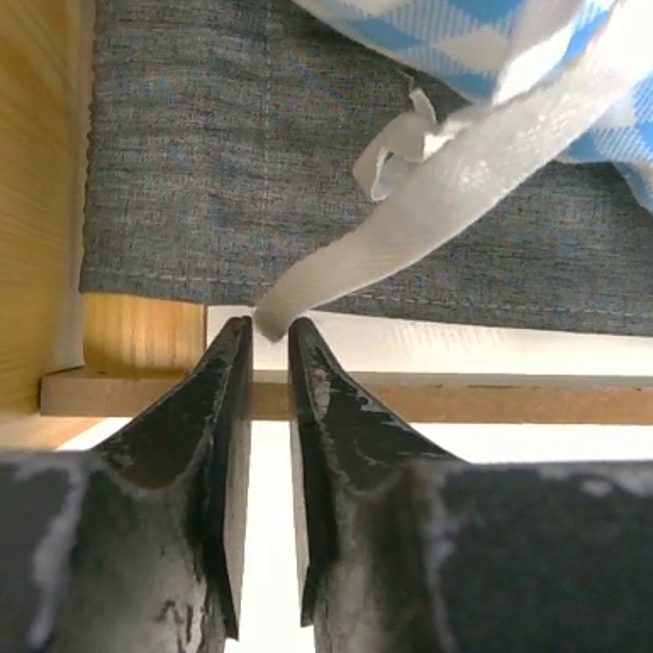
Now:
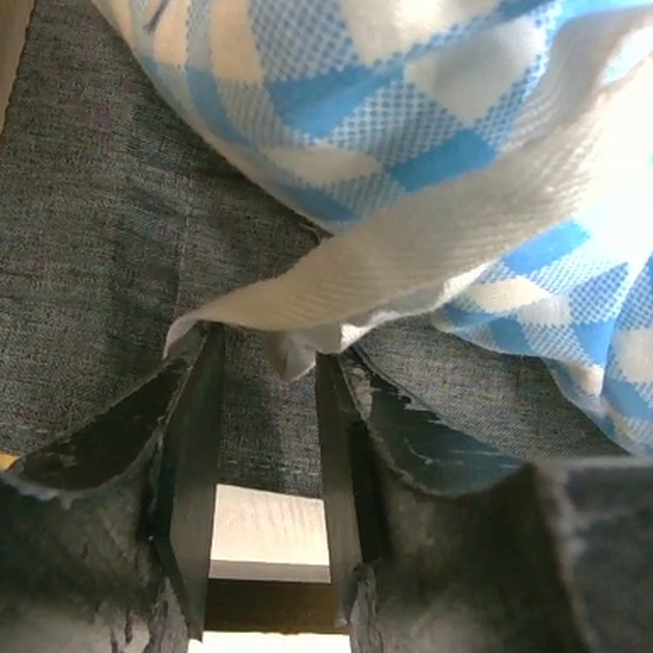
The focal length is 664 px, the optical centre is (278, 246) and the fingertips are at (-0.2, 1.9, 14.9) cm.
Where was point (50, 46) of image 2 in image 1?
out of view
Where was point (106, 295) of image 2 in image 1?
[202, 160]
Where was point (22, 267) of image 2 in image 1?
[130, 143]
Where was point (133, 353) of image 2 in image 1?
[232, 207]
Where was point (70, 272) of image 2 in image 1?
[170, 143]
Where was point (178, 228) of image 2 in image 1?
[261, 91]
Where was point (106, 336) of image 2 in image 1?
[207, 195]
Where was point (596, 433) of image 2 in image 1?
out of view
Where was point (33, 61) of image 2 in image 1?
out of view
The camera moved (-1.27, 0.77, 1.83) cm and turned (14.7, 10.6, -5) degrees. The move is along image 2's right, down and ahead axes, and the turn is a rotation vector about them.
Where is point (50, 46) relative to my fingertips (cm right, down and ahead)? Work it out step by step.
Same point in image 1: out of view, so can't triangulate
Estimated depth ~ 17.8 cm
Right of the camera = (x - centre x) * depth / focal length = (50 - 278) * 17.8 / 664 = -6.1 cm
Down from the camera = (y - centre y) * depth / focal length = (46 - 246) * 17.8 / 664 = -5.4 cm
Offset = (right, down, depth) - fingertips = (-6.1, -5.4, 17.8) - (-0.2, 1.9, 14.9) = (-5.9, -7.3, 2.9) cm
Would the fingertips close on that exact spot? no
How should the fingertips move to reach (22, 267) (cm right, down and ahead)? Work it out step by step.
Same point in image 1: (130, 143)
Lens distortion: small
Corrected for the turn = (130, 143) rotated by (-14.7, -10.6, 5) degrees = (-2, 295)
Disparity in y = 295 - 267 = 28 px
Pixels from centre = 295 - 246 = 49 px
Depth = (focal length * move down - pixels from centre * move ahead) / disparity = (664 * 0.77 - 49 * 1.83) / 28 = (511.28 - 89.67) / 28 = 421.61 / 28 = 15.1 cm
Right of the camera = (x - centre x) * depth / focal length = (22 - 278) * 15.1 / 664 = -5.8 cm
Down from the camera = (y - centre y) * depth / focal length = (267 - 246) * 15.1 / 664 = 0.5 cm
Offset = (right, down, depth) - fingertips = (-5.8, 0.5, 15.1) - (-0.2, 1.9, 14.9) = (-5.6, -1.4, 0.2) cm
Would the fingertips close on that exact spot? no
